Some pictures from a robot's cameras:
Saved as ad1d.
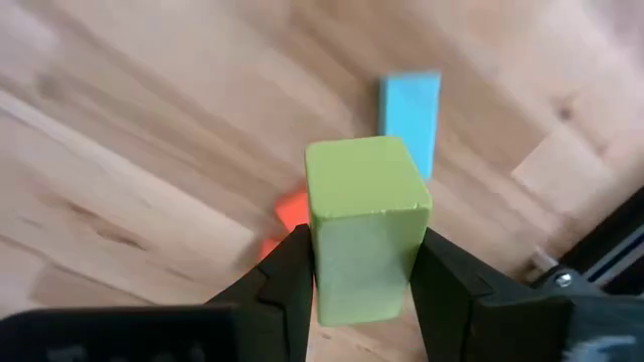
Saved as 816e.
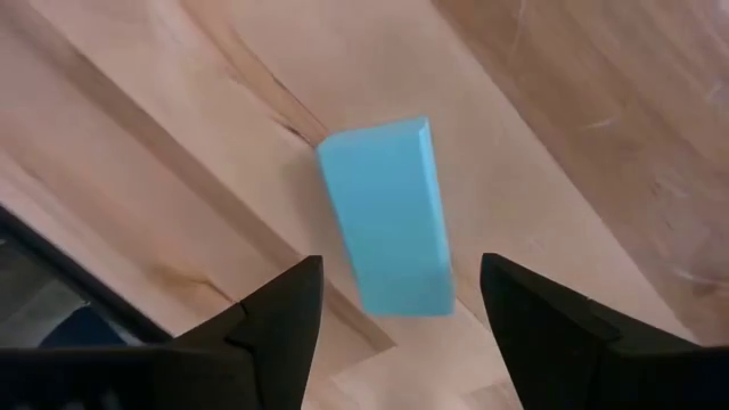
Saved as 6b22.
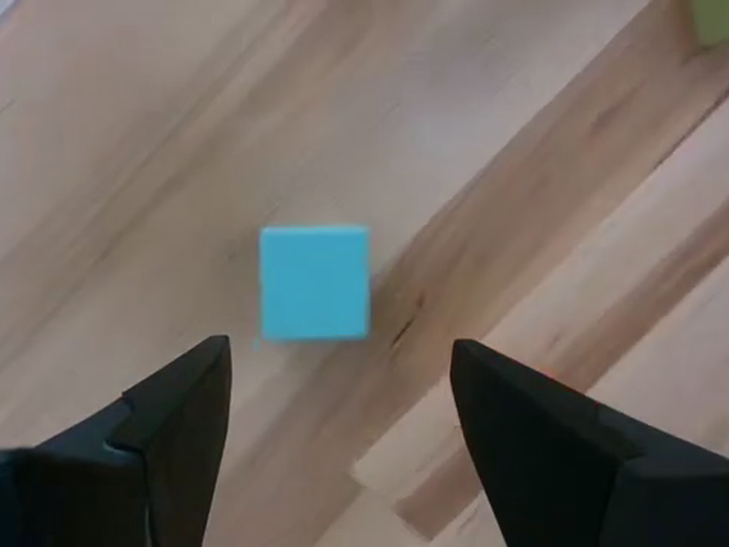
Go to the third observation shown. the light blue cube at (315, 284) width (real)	1 inch
